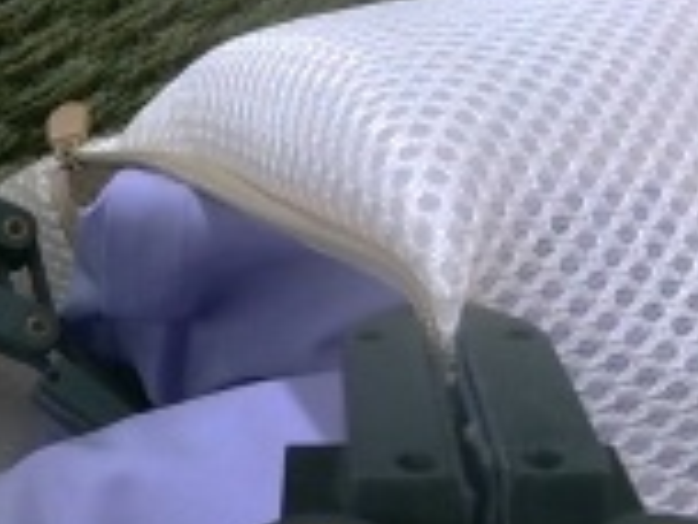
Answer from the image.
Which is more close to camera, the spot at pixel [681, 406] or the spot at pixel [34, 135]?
The spot at pixel [681, 406]
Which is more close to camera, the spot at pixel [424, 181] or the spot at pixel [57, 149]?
The spot at pixel [424, 181]
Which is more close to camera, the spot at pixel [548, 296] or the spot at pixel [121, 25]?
The spot at pixel [548, 296]
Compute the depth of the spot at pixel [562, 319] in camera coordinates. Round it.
5 inches
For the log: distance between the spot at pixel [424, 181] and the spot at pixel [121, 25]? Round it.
7 inches
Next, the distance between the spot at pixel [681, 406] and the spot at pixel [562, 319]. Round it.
1 inch
